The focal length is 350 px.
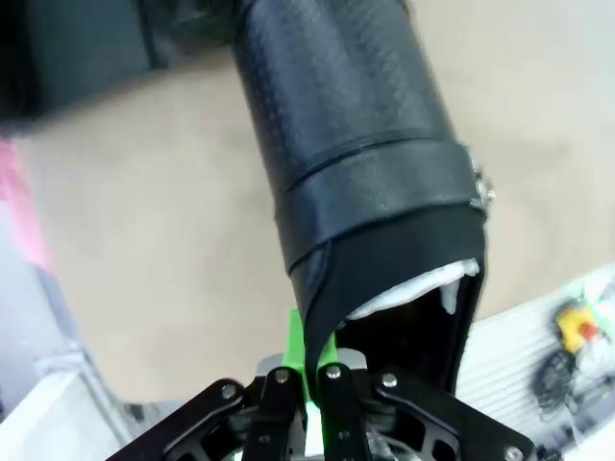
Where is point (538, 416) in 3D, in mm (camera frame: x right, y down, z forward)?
(584, 456, 661)

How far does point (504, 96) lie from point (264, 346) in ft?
1.432

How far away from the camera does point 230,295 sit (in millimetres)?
393

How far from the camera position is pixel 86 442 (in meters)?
1.201

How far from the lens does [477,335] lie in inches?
23.12

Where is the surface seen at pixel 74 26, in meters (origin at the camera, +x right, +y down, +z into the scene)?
(-0.225, -0.202, 0.235)

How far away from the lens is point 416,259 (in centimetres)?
9.7

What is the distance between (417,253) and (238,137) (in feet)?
0.985

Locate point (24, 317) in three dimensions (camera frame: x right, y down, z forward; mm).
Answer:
(-1430, 406, 1300)

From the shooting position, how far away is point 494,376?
2.019ft

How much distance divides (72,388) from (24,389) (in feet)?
1.923

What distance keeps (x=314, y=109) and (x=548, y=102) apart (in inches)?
17.51

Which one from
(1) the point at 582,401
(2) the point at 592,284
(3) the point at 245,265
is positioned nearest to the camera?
(3) the point at 245,265

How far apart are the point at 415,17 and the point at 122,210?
40.9 cm

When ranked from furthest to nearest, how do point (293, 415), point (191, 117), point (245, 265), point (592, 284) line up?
1. point (592, 284)
2. point (245, 265)
3. point (191, 117)
4. point (293, 415)

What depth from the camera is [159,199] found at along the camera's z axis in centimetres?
36.2

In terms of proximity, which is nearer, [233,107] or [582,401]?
[233,107]

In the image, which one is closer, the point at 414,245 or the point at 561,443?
the point at 414,245

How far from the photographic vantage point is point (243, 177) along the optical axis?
36.6cm

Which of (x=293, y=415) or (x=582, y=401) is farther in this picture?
(x=582, y=401)

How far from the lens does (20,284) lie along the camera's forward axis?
1265 mm

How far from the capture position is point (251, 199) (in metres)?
0.372

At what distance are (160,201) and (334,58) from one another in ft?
1.019
